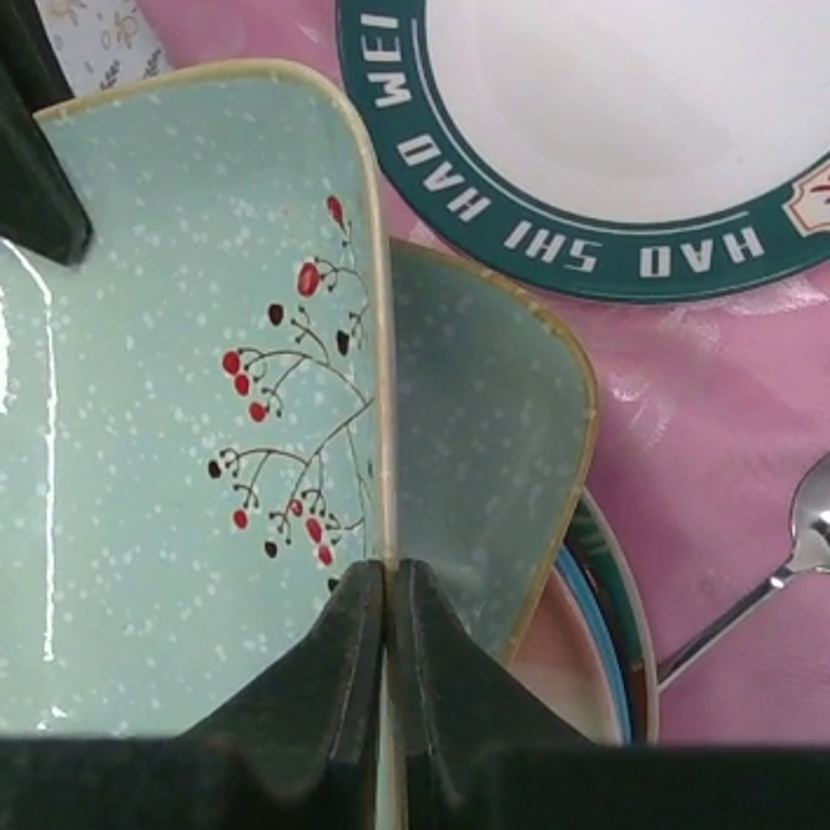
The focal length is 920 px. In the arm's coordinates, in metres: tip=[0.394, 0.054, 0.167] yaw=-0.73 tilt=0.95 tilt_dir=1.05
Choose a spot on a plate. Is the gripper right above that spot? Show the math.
Plate: at (641, 97)
Spot straight below the gripper: (478, 562)
Offset right in the picture ≈ 0.036 m
Offset up in the picture ≈ 0.137 m
Picture right, in the arm's axes = (cos(yaw), sin(yaw)) = (cos(-0.73), sin(-0.73)) = (0.745, -0.667)
Picture up, in the arm's axes = (-sin(yaw), cos(yaw)) = (0.667, 0.745)
Move = offset right × picture right + offset up × picture up = 0.036 × (0.745, -0.667) + 0.137 × (0.667, 0.745) = (0.118, 0.078) m
Goal = tip + move = (0.394, 0.054) + (0.118, 0.078) = (0.512, 0.132) m
Distance to move = √(0.118² + 0.078²) = 0.141 m
Lined up (within 0.02 m)? 0.141 ≥ 0.02, so no
